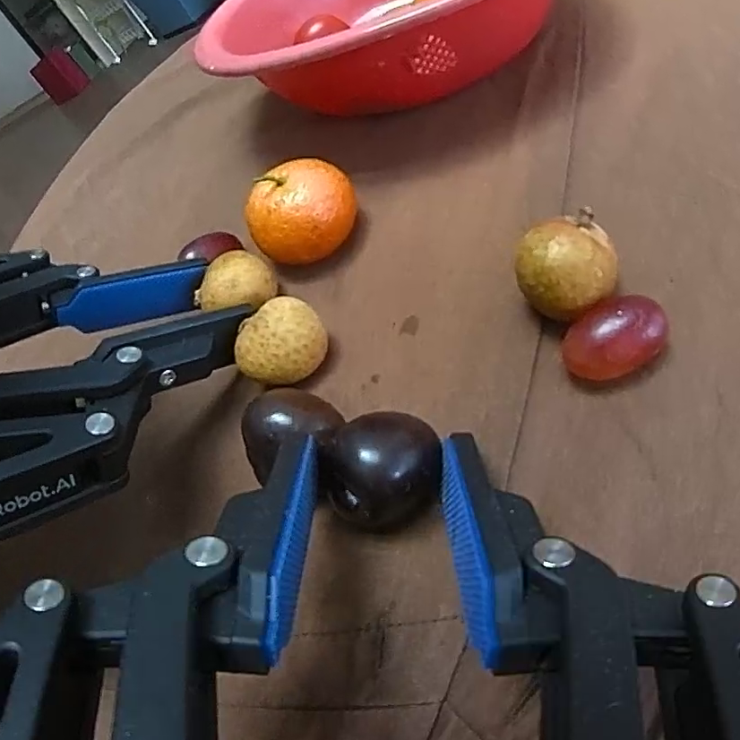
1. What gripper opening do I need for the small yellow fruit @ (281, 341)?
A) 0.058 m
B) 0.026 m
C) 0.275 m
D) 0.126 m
B)
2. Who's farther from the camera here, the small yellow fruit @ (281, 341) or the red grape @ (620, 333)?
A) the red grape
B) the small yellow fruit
B)
